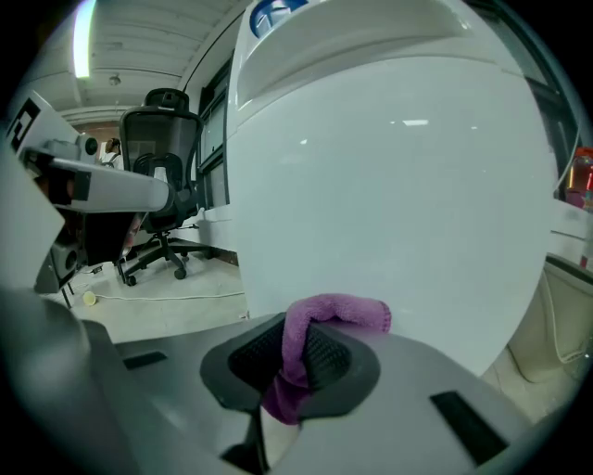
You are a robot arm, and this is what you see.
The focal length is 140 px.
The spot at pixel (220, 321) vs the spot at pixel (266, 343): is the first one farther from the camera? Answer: Yes.
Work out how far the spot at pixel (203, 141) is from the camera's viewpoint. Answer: 149.8 cm.
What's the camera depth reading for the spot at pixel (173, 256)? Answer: 63.2 cm.
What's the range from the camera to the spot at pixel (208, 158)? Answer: 138.4 cm.
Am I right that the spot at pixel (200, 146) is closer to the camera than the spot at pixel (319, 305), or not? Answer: No.
